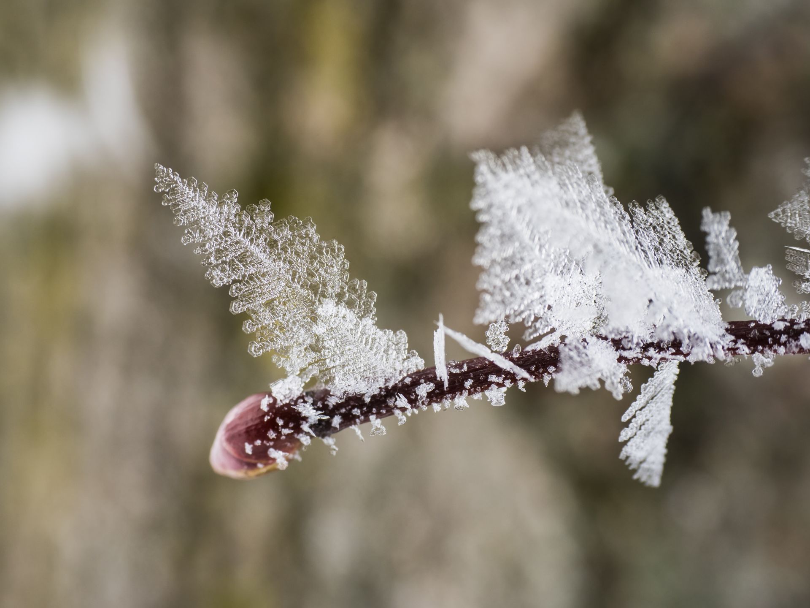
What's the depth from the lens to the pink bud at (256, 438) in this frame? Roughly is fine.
About 3 cm.
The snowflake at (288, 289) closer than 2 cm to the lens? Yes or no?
no
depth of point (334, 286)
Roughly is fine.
Estimated at 3 cm.
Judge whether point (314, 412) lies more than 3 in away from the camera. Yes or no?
no
